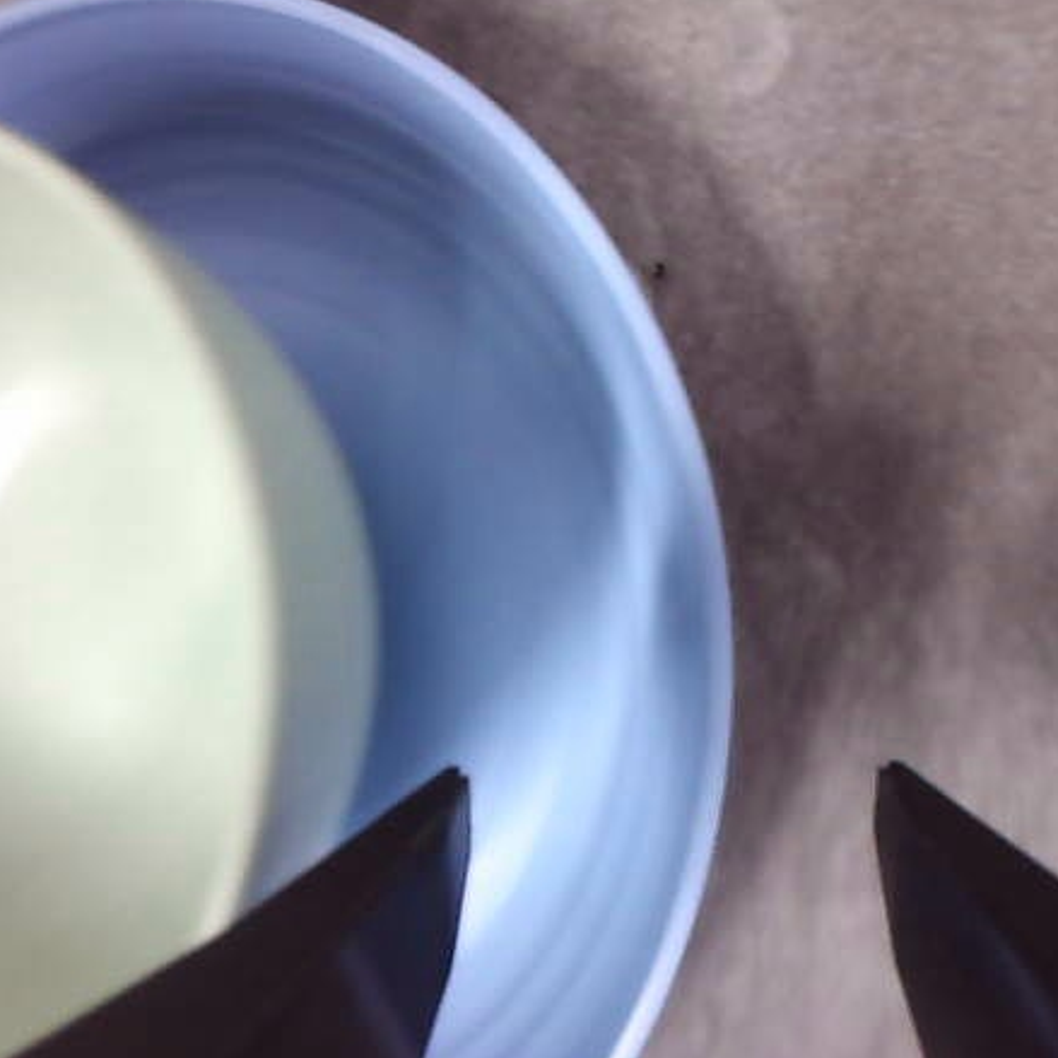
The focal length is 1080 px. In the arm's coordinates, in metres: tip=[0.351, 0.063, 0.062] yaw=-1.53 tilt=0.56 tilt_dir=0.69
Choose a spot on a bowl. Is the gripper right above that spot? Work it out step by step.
Bowl: at (131, 586)
Spot straight below the gripper: (716, 783)
Gap right in the image ≈ -0.106 m
Gap up in the image ≈ 0.024 m
Image right, in the arm's axes = (cos(yaw), sin(yaw)) = (cos(-1.53), sin(-1.53)) = (0.041, -0.999)
Image up, in the arm's axes = (-sin(yaw), cos(yaw)) = (0.999, 0.041)
Move = gap right × image right + gap up × image up = -0.106 × (0.041, -0.999) + 0.024 × (0.999, 0.041) = (0.020, 0.107) m
New position = tip + move = (0.351, 0.063) + (0.020, 0.107) = (0.371, 0.170) m
Length of the move = √(0.020² + 0.107²) = 0.109 m
Lined up (within 0.02 m)? 0.109 ≥ 0.02, so no
